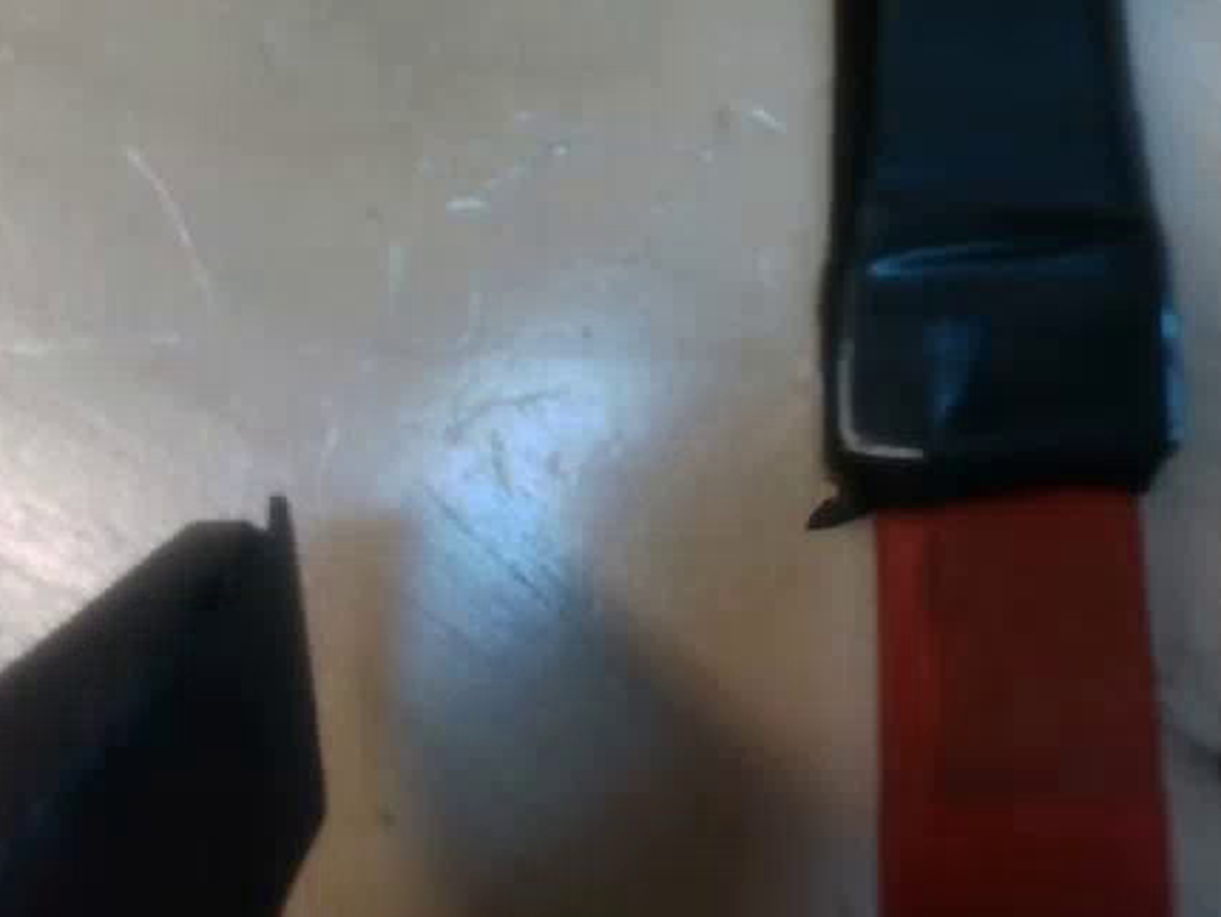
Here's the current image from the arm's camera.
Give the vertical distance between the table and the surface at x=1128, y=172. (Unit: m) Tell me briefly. It's 0.025 m up.
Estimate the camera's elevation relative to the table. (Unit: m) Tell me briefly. The camera is at 0.147 m.
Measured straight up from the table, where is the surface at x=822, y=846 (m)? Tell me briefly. It's 0.000 m up.
